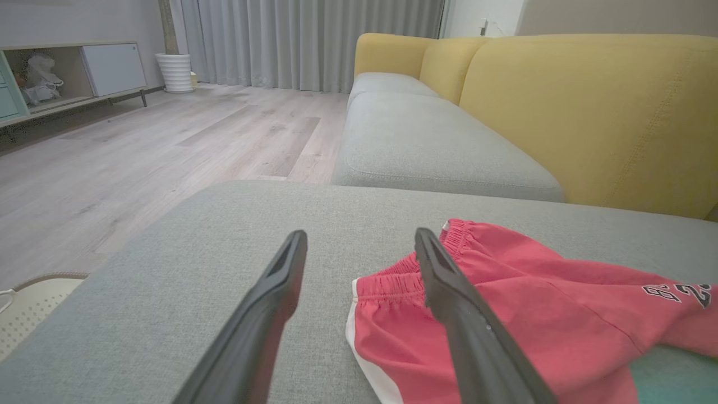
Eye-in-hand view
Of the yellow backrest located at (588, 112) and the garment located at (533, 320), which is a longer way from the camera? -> The yellow backrest
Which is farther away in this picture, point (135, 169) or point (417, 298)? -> Point (135, 169)
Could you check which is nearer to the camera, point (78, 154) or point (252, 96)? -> Point (78, 154)
